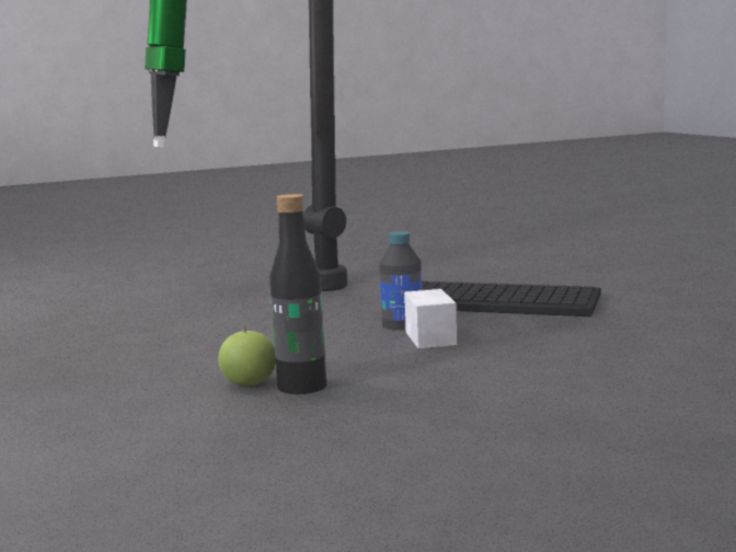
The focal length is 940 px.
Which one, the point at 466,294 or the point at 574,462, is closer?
the point at 574,462

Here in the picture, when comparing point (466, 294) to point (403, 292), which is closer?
point (403, 292)

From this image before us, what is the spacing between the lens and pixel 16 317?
60.28 inches

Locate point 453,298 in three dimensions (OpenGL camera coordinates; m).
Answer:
(0.132, -0.034, -1.450)

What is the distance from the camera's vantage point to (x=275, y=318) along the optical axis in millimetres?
1097

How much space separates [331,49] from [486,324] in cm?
53.4

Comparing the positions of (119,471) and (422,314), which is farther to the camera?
(422,314)

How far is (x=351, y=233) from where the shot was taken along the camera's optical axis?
7.048 ft

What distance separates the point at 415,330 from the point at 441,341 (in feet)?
0.125

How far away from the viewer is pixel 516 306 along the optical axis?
1.407 m

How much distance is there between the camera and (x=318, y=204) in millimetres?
1590

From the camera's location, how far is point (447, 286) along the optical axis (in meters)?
1.533

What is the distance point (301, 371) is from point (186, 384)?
0.522 ft

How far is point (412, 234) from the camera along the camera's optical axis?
209.7 centimetres

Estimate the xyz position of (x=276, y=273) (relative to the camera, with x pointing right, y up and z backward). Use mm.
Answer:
(-106, 3, -1083)

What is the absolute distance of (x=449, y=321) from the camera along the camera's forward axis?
4.130 ft

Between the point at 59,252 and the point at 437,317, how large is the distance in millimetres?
1156
